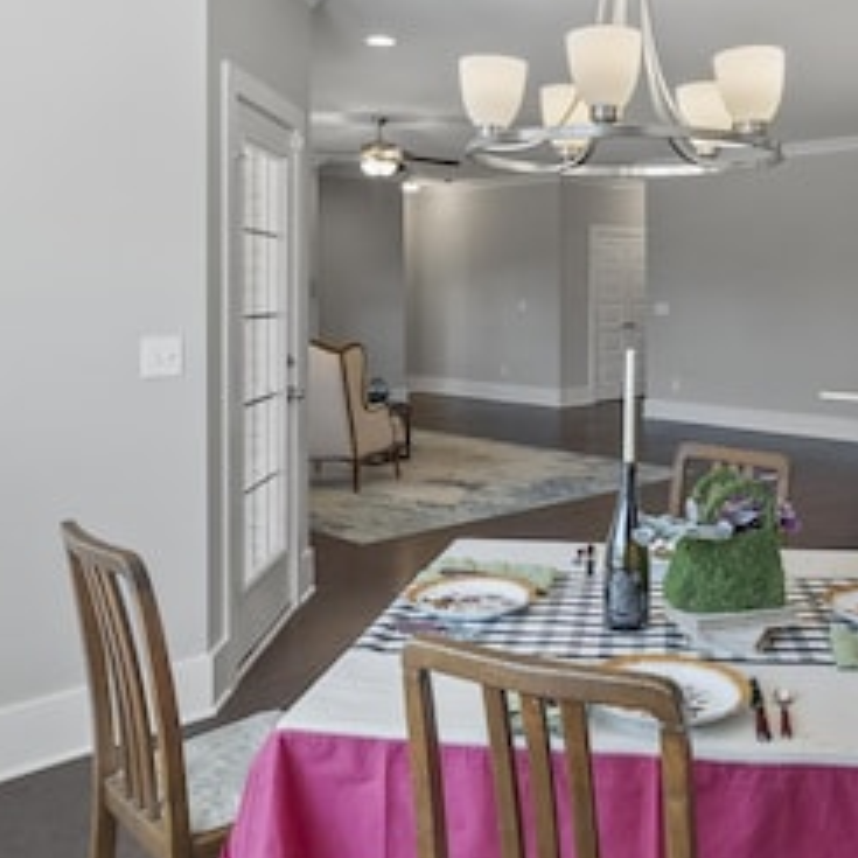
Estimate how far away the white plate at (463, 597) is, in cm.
197.5
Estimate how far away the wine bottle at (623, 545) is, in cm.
185.4
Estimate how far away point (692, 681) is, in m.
1.57
